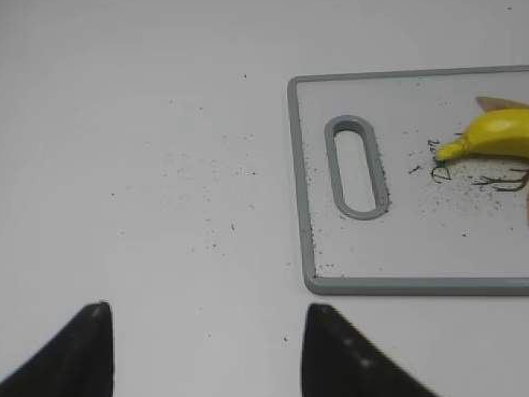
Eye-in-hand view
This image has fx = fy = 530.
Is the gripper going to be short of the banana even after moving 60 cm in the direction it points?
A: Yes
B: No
B
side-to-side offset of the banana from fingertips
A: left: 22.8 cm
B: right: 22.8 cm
B
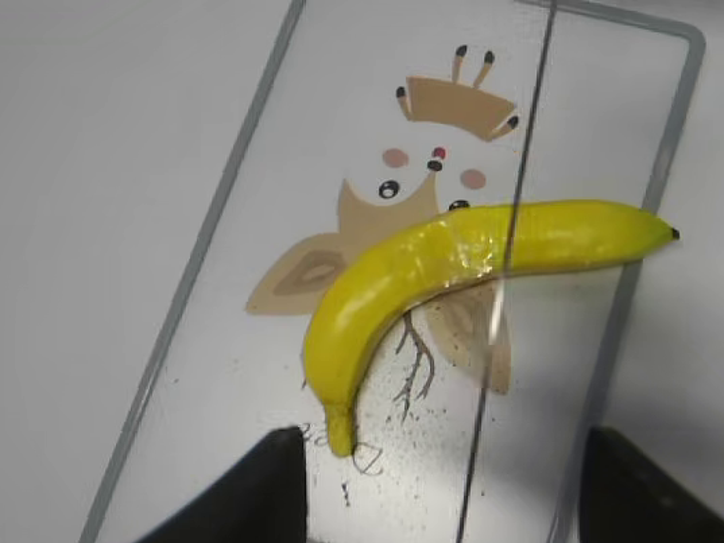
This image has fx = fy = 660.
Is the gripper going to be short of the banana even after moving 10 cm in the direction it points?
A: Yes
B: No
A
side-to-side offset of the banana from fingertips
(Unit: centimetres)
Right: 0.6 cm.
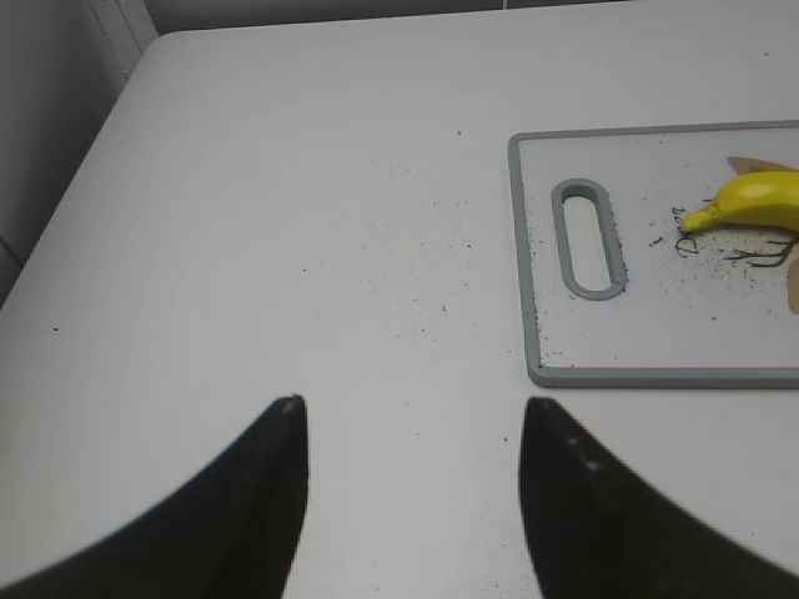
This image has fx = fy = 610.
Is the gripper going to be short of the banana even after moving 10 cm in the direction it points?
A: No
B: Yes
B
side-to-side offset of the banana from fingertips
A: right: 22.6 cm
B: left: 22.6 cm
A
